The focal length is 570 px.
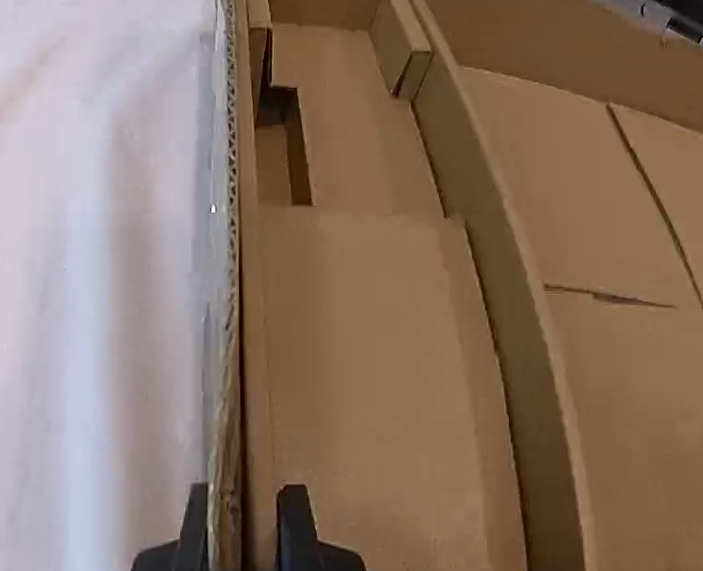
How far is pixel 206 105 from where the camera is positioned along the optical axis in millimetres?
254

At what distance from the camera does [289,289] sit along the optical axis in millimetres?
176

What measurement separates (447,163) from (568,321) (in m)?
0.08

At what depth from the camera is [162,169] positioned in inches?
8.91

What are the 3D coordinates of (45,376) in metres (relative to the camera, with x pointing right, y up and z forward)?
(-0.103, -0.030, 0.172)

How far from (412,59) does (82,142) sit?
0.15m

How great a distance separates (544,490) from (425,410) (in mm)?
45

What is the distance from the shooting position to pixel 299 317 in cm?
17.2

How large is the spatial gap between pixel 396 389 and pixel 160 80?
19.1 centimetres

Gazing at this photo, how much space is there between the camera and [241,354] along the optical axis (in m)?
0.12

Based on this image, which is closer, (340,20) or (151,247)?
(151,247)

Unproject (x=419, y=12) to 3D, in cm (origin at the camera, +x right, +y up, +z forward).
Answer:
(3.8, 13.3, 25.6)

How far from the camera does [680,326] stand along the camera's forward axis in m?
0.25

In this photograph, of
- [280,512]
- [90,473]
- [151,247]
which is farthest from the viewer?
[151,247]

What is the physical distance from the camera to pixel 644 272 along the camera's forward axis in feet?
0.87

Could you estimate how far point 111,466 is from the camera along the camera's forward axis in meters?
0.16

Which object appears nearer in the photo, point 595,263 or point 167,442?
point 167,442

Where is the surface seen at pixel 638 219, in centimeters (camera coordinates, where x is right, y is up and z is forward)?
(16.2, 3.9, 28.9)

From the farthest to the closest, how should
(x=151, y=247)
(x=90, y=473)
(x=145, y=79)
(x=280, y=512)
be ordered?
(x=145, y=79)
(x=151, y=247)
(x=90, y=473)
(x=280, y=512)

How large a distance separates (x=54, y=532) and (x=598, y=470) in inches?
7.55

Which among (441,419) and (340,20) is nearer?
(441,419)

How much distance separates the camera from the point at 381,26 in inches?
10.68

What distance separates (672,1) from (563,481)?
34.02 inches
